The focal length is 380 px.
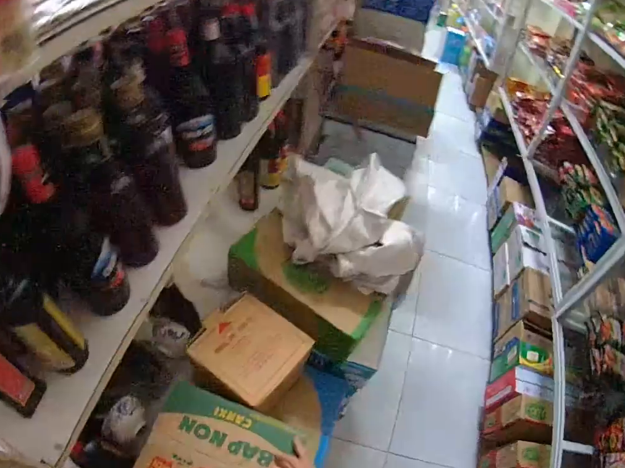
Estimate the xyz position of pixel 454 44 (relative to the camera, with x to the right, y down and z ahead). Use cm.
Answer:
(132.6, -171.2, 293.5)

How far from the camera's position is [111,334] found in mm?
457

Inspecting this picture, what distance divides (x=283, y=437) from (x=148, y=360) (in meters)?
0.344

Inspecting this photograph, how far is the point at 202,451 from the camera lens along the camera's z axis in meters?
0.536

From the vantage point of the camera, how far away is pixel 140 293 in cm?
50.6

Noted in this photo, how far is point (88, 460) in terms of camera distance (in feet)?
1.544

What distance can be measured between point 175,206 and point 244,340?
0.921 feet

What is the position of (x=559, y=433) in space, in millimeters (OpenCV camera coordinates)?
(742, 513, 804)

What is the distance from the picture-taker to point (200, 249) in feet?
3.256

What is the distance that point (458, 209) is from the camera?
2.437 m

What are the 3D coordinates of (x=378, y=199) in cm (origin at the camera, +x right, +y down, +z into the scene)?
(14.2, -7.4, 80.9)

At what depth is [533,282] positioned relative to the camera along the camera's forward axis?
4.380 feet

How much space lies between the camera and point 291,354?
26.01 inches

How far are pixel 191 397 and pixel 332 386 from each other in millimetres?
353

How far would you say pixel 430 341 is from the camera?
155.6 cm
